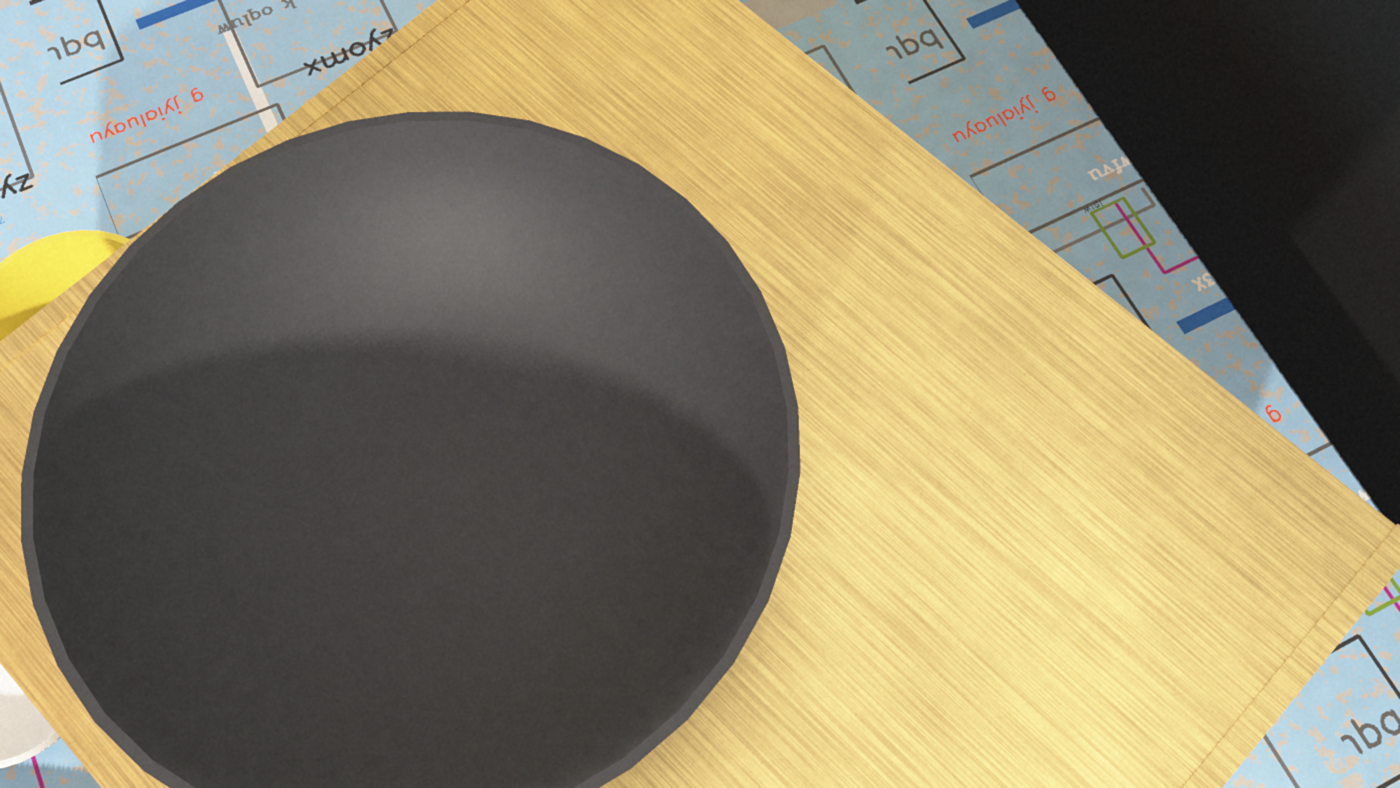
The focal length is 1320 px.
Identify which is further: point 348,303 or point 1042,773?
point 348,303

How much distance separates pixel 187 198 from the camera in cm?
36.1

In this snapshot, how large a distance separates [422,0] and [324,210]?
40.2 centimetres

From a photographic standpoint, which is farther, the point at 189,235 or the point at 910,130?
the point at 910,130

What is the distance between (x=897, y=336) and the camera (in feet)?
1.361

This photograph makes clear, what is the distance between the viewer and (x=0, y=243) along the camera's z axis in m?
0.692

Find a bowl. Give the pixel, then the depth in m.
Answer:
(411, 466), 0.395 m

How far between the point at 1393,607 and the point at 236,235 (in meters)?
0.540

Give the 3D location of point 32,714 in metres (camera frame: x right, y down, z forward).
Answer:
(-0.304, 0.146, 0.599)

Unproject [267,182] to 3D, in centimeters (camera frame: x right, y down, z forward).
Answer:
(-12.2, -6.0, 37.1)

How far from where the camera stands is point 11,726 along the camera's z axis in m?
0.597

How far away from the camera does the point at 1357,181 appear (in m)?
0.690

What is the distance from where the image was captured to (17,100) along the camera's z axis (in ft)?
2.375

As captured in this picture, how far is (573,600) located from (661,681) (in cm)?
4.8

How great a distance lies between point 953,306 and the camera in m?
0.419

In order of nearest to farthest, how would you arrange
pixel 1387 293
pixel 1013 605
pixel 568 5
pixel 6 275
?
pixel 1013 605 < pixel 568 5 < pixel 6 275 < pixel 1387 293

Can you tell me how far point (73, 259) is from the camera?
59.2cm

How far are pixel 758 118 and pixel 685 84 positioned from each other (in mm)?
28
